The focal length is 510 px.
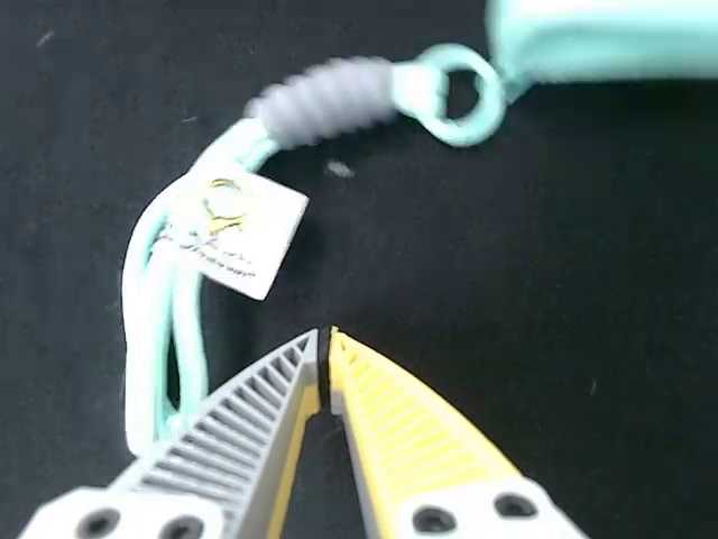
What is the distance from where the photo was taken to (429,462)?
86 millimetres

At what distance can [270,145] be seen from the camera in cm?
14.7

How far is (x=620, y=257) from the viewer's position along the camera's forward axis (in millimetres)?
148

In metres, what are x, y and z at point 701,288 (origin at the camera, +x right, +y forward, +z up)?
(0.102, 0.147, -0.007)

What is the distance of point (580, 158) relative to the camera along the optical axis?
15.1 cm

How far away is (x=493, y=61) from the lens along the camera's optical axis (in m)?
0.15

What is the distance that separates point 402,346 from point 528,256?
45mm

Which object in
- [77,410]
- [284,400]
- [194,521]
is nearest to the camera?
[194,521]

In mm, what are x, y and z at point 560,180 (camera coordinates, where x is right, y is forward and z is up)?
(62, 150, 24)

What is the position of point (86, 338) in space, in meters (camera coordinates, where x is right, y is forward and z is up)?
(-0.073, 0.144, -0.021)

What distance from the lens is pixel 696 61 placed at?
152mm

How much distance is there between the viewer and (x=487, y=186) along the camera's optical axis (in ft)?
0.49

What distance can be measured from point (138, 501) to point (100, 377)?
7.8 cm

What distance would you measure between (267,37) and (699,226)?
0.14 metres

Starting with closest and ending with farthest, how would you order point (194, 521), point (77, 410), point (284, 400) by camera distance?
point (194, 521), point (284, 400), point (77, 410)

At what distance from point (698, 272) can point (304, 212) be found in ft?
0.38

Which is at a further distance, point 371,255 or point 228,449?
point 371,255

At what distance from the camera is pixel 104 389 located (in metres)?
0.14

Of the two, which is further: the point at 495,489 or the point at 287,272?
the point at 287,272

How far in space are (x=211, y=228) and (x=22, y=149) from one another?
0.210 feet

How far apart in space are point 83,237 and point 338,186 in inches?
2.93

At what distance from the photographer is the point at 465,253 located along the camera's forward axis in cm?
14.4

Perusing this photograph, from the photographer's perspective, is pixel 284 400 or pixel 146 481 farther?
pixel 284 400
